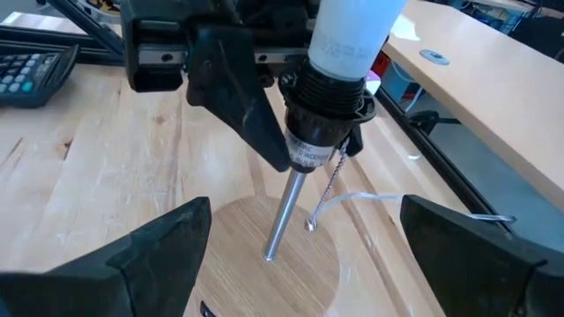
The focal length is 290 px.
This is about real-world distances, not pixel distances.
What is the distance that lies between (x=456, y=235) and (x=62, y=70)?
0.522m

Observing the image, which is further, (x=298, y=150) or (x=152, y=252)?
(x=298, y=150)

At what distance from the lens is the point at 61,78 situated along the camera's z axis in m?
0.400

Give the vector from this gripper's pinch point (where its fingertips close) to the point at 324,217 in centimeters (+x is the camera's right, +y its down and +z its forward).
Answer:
(4.5, 5.7, 25.4)

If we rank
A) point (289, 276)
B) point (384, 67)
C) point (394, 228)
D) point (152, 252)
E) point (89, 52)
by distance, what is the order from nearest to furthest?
point (152, 252) → point (289, 276) → point (394, 228) → point (89, 52) → point (384, 67)

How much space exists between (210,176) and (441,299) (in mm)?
322

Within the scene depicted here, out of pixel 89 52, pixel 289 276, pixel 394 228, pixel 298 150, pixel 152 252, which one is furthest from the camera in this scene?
pixel 89 52

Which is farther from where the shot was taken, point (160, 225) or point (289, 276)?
point (289, 276)

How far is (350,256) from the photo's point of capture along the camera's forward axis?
0.329 meters

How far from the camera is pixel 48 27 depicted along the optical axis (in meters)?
0.554

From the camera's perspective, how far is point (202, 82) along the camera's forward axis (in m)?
0.166

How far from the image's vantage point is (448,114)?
1.911ft

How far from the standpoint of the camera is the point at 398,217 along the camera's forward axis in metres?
0.389

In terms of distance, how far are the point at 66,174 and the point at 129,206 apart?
0.295 ft

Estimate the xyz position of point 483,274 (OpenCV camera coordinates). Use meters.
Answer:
(0.050, 0.028, 0.069)

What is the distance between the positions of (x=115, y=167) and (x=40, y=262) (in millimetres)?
128

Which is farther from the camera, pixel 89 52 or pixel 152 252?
pixel 89 52

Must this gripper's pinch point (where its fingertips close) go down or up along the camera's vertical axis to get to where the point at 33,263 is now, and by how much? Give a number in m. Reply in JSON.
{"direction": "down", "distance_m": 0.078}

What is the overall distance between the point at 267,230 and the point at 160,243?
9.78 inches

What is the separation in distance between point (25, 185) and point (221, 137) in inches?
9.28

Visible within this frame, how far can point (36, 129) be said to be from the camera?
37.4 cm

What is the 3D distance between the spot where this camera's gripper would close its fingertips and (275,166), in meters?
0.057

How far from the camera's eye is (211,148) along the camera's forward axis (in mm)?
414

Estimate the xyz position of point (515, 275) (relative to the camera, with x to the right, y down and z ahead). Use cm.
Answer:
(5.1, 2.5, 6.1)

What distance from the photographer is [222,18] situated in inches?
6.21

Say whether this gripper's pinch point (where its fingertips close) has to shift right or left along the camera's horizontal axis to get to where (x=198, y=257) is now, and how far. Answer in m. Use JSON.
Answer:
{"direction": "left", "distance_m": 0.037}

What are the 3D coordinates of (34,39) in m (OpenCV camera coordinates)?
(-0.431, -0.209, 0.494)
